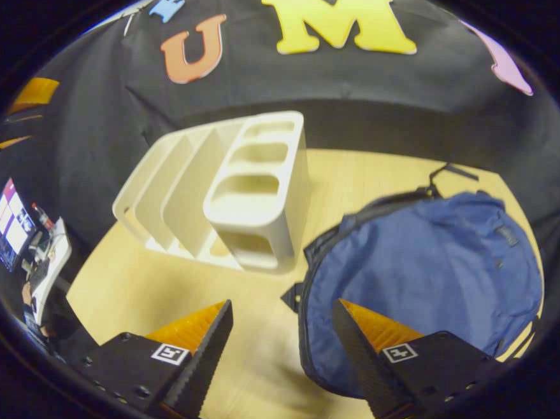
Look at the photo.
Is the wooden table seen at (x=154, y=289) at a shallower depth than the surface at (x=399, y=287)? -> No.
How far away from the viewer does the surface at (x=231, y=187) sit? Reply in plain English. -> The depth is 30.7 centimeters.
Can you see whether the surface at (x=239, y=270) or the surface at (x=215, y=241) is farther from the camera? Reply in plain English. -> The surface at (x=215, y=241) is farther.
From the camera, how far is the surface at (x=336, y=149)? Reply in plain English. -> Looks like 64.0 centimeters.
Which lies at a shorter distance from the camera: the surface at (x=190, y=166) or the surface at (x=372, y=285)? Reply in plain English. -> Closer: the surface at (x=372, y=285)
